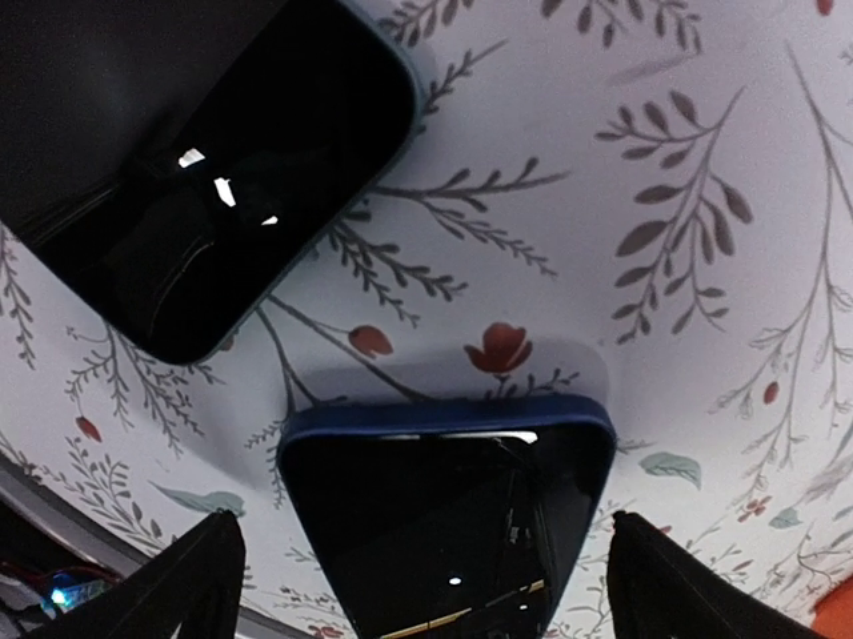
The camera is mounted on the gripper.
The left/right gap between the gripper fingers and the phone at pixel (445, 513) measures 0.5 cm right.
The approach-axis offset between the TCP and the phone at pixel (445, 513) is 0.6 cm.
